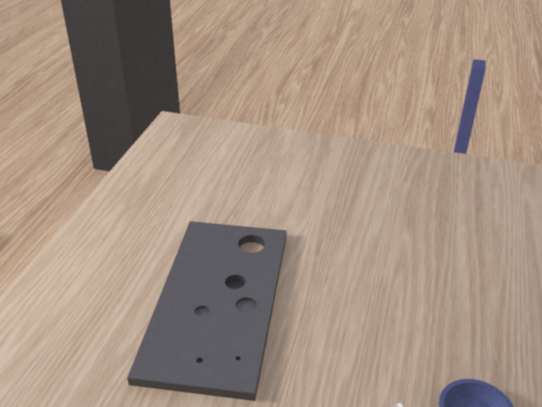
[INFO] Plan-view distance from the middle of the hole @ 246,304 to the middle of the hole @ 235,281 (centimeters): 3.4 centimeters
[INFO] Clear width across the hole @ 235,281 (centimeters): 2.1 centimeters
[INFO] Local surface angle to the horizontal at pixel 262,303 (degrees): 0°
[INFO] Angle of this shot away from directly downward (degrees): 53°
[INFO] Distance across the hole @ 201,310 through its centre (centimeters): 1.4 centimeters
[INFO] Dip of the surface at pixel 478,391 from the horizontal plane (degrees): 53°
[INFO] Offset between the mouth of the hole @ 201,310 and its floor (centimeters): 0.3 centimeters
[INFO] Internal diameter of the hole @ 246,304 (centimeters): 2.0 centimeters
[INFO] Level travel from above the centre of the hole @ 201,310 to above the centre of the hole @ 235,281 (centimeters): 5.0 centimeters
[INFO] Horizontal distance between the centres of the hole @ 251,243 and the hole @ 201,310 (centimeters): 10.9 centimeters
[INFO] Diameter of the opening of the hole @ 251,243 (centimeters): 2.9 centimeters
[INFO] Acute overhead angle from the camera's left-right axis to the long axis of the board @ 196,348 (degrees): 82°
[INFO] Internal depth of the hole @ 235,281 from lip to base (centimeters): 0.9 centimeters
